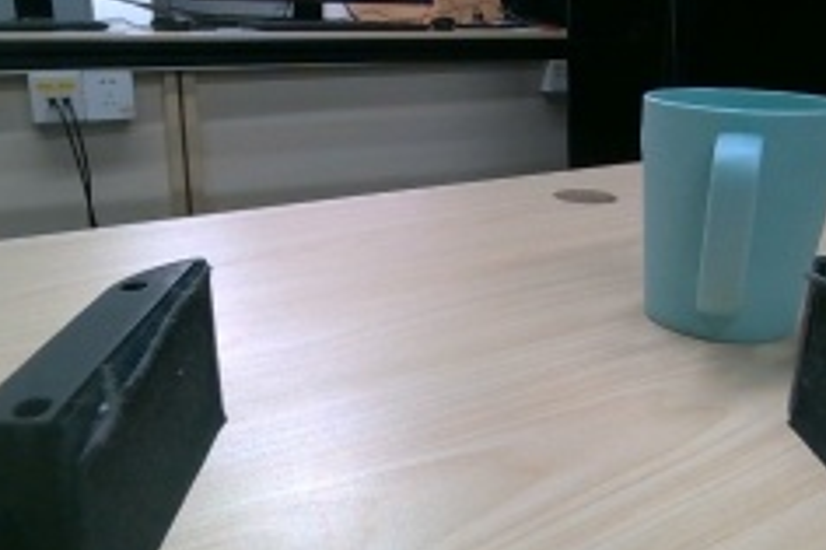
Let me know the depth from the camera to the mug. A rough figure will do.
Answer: approximately 28 cm
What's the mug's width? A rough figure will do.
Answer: approximately 7 cm
